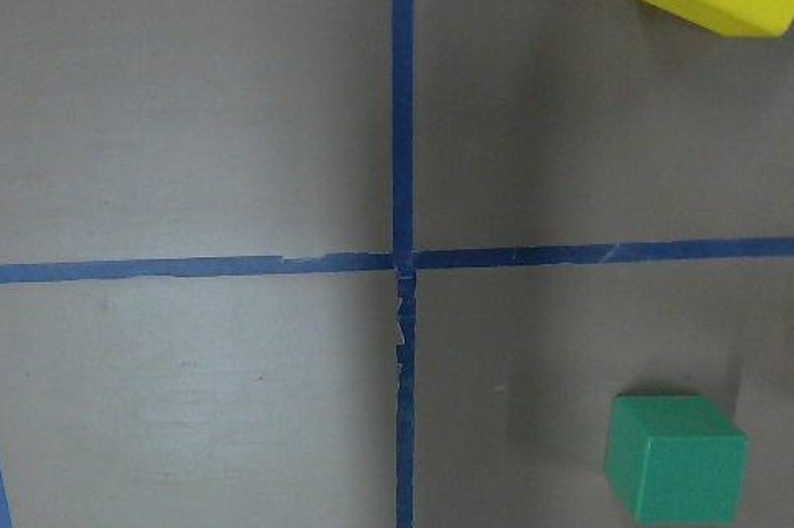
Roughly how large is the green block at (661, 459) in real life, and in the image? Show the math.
True size ≈ 6.8 cm
Edge pixels: (606, 459), (745, 459)
Size in pixels = 745 - 606 = 139 px
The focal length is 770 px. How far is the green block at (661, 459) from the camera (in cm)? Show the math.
Depth = focal length · true size / size in pixels = 770 · 6.8 / 139 = 37.7 cm
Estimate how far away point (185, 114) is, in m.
0.374
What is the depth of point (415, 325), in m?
0.408
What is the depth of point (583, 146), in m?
0.371
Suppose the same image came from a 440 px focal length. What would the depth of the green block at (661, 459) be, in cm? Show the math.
Depth = focal length · true size / size in pixels = 440 · 6.8 / 139 = 21.5 cm
